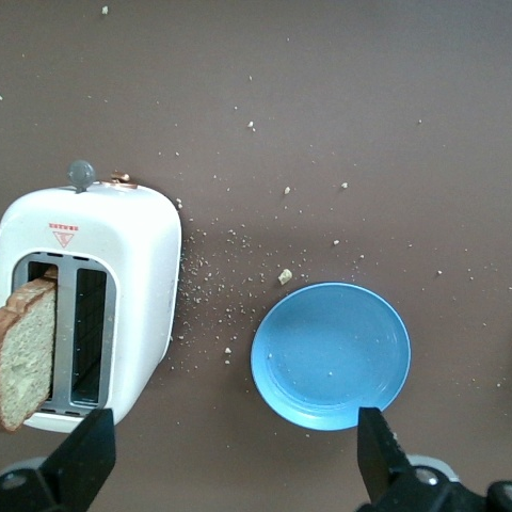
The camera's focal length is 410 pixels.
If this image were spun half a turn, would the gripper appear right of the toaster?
no

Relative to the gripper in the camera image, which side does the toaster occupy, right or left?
left

